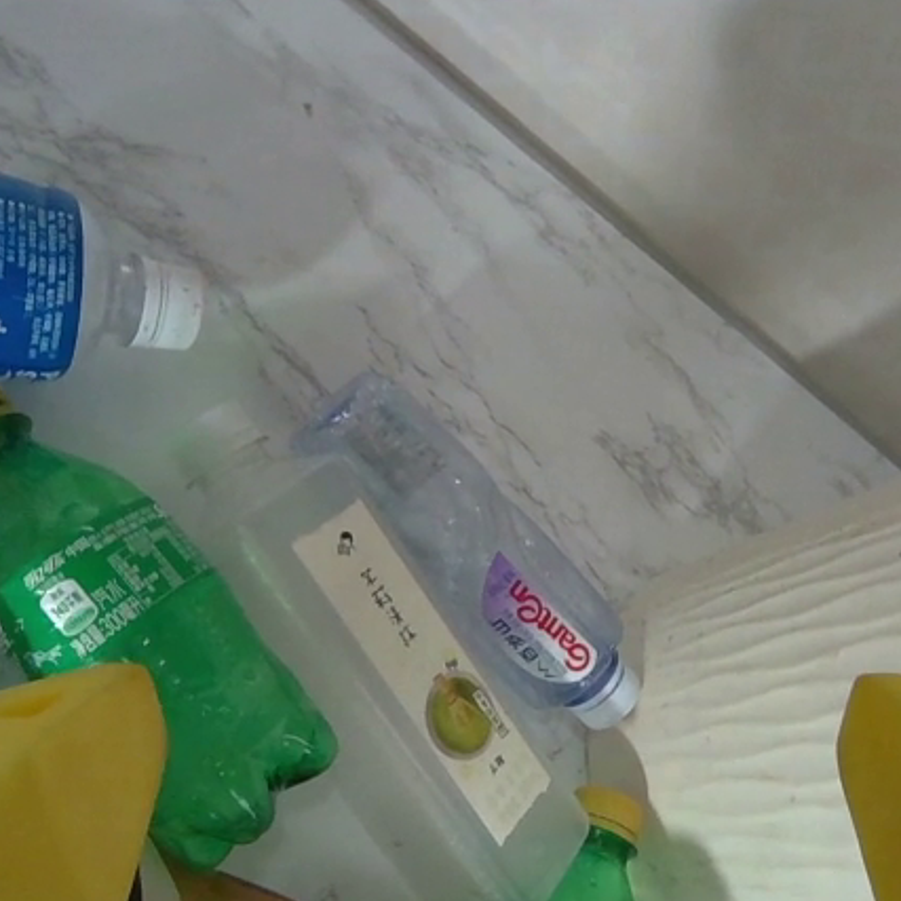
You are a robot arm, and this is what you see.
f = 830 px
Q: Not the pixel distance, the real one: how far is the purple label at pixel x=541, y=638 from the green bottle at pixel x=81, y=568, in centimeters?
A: Just about 17.5cm.
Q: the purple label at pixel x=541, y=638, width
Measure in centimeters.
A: Looks like 2.6cm.
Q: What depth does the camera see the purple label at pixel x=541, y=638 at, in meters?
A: Maybe 0.330m.
